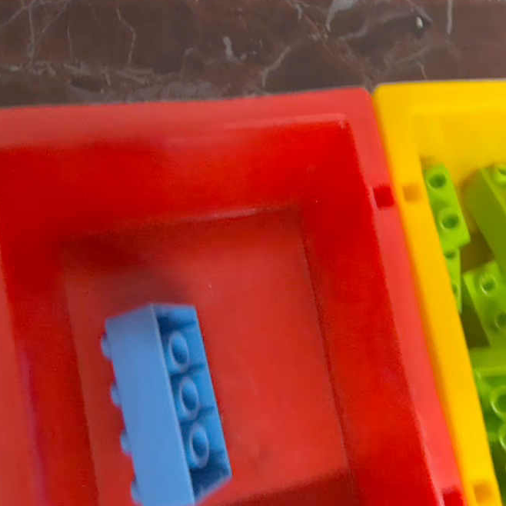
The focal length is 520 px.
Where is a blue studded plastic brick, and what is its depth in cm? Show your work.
Pixel: (173, 439)
Endpoints: (122, 416), (214, 396)
Size in pixels = √((214 - 122)² + (416 - 396)²) = 94 px
Actual size ≈ 3.2 cm
Depth = focal length × actual size / size in pixels = 520 × 3.2 / 94 = 17.7 cm
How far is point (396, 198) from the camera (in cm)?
16.3
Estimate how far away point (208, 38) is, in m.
0.237
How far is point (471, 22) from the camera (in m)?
0.282
